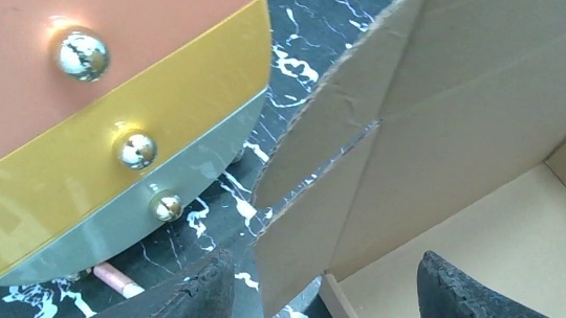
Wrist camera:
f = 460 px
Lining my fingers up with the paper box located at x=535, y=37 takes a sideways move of 3.1 inches right.
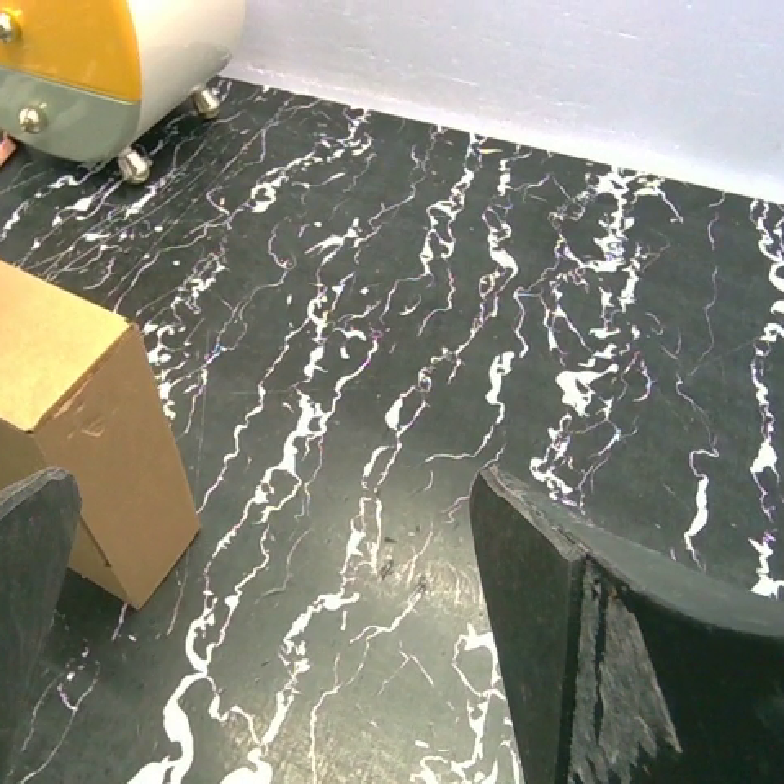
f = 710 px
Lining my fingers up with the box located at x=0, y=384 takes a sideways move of 4.2 inches left.
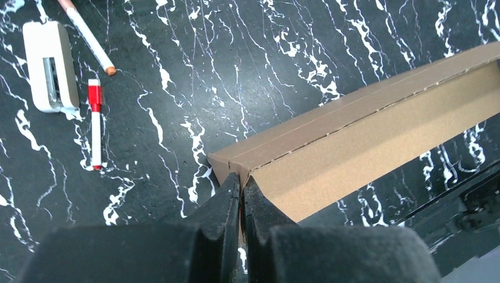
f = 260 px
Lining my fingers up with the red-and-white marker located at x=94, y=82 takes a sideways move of 7.3 inches left.
